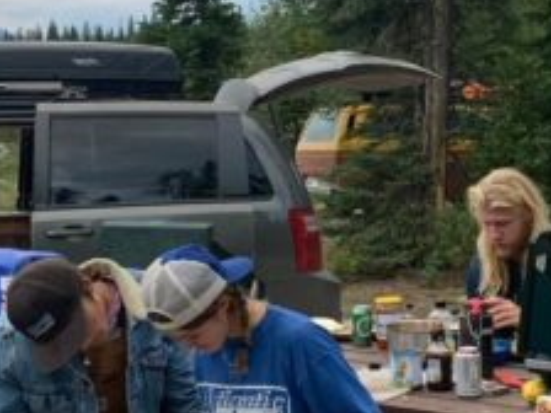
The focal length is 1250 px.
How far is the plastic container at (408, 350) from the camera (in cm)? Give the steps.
Edges: (409, 318), (406, 391)
Actual span: about 22.6 cm
Span in the image = sqrt((409 - 406)^2 + (391 - 318)^2) = 73 px
Depth = focal length * actual span / span in the image = 1250 * 22.6 / 73 = 387.0 cm
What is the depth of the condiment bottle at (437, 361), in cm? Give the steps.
Edges: (442, 324), (437, 391)
Actual span: about 20.6 cm
Span in the image = sqrt((442 - 437)^2 + (391 - 324)^2) = 67 px
Depth = focal length * actual span / span in the image = 1250 * 20.6 / 67 = 384.3 cm
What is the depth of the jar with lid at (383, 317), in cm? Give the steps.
Edges: (380, 293), (384, 349)
Actual span: about 20.8 cm
Span in the image = sqrt((384 - 380)^2 + (349 - 293)^2) = 56 px
Depth = focal length * actual span / span in the image = 1250 * 20.8 / 56 = 464.3 cm
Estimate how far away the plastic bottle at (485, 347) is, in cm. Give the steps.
Edges: (485, 312), (487, 382)
Actual span: about 22.3 cm
Span in the image = sqrt((487 - 485)^2 + (382 - 312)^2) = 70 px
Depth = focal length * actual span / span in the image = 1250 * 22.3 / 70 = 398.2 cm
